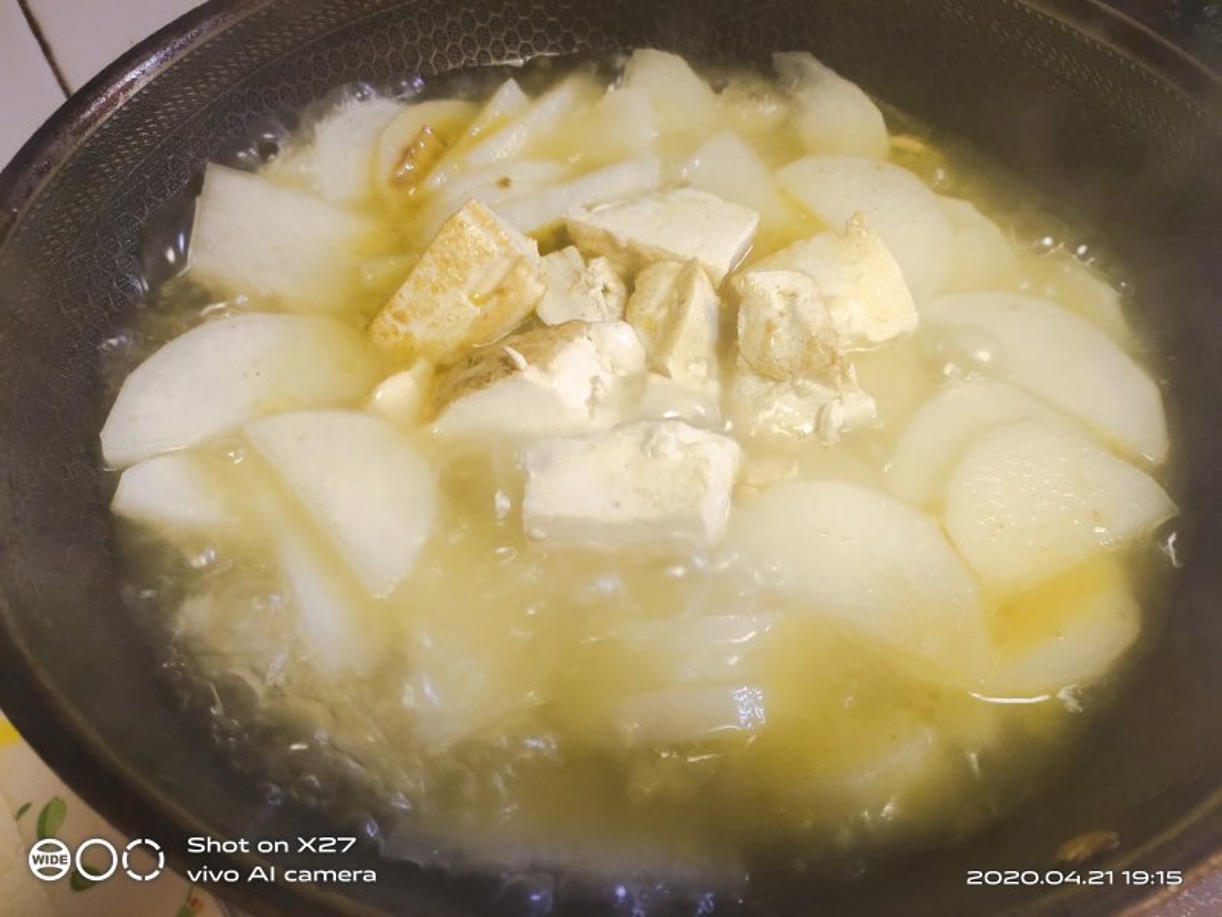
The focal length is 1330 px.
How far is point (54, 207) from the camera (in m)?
0.310
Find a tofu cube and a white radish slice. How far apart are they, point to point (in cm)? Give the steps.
Tofu cube: at (631, 488), depth ≈ 29.2 cm
White radish slice: at (235, 379), depth ≈ 31.5 cm
Offset in the image plane ≈ 9.6 cm
Depth offset = 31.5 - 29.2 = 2.3 cm
Total distance = √(offset in the image plane² + depth offset²) = √(9.6² + 2.3²) = 9.9 cm
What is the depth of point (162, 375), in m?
0.316
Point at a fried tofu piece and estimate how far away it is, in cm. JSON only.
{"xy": [462, 289], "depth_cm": 31.6}
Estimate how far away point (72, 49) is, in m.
0.390
